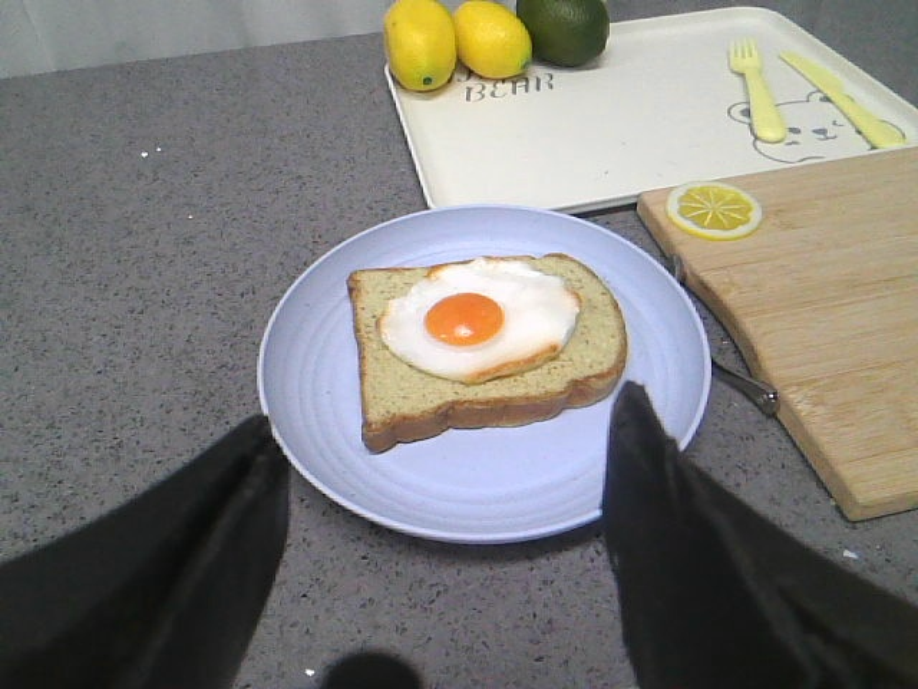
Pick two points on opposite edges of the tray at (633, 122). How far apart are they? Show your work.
Physical size ≈ 37.9 cm
Edge pixels: (412, 155), (855, 66)
Apparent size = √((855 - 412)² + (155 - 66)²) = 452 px
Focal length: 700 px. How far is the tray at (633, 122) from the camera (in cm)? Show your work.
Depth = focal length · physical size / apparent size = 700 · 37.9 / 452 = 58.7 cm
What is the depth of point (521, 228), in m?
0.439
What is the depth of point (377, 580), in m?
0.305
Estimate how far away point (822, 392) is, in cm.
34.4
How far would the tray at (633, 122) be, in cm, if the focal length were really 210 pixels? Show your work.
Depth = focal length · physical size / apparent size = 210 · 37.9 / 452 = 17.6 cm
